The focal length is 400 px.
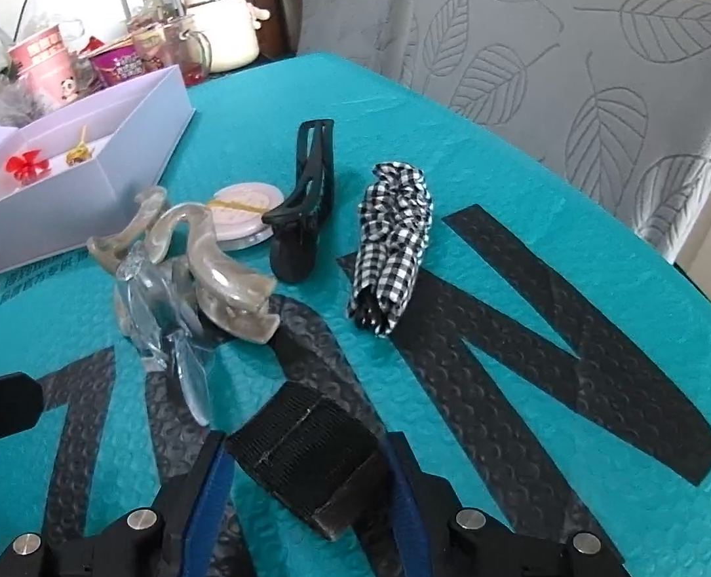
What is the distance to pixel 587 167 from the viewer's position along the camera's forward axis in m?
0.318

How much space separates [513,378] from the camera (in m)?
0.140

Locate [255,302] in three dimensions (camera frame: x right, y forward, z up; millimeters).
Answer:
(-35, 139, -5)

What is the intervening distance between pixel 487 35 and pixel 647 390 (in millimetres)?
415

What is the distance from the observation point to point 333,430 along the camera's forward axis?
3.68 inches

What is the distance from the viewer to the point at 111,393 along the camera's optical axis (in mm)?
146

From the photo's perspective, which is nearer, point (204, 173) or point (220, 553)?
point (220, 553)

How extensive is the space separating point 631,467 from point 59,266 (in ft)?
1.057

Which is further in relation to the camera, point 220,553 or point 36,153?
point 36,153

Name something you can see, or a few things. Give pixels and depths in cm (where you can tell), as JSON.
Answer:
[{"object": "clear plastic hair clip", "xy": [171, 339]}, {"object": "black folded strap", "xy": [308, 458], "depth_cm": 8.9}, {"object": "black-and-white gingham scrunchie", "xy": [391, 234], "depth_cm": 17.0}, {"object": "round white compact", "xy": [246, 211], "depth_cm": 20.7}]

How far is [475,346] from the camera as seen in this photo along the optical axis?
0.152 m

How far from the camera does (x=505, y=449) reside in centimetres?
12.1

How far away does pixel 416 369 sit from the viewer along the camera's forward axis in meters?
0.148

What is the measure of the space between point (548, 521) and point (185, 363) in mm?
137

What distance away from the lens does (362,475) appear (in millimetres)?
93

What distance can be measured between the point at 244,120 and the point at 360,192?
0.173 m

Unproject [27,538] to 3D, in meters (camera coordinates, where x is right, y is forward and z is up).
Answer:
(-0.067, 0.050, -0.050)

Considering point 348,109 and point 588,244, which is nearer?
point 588,244
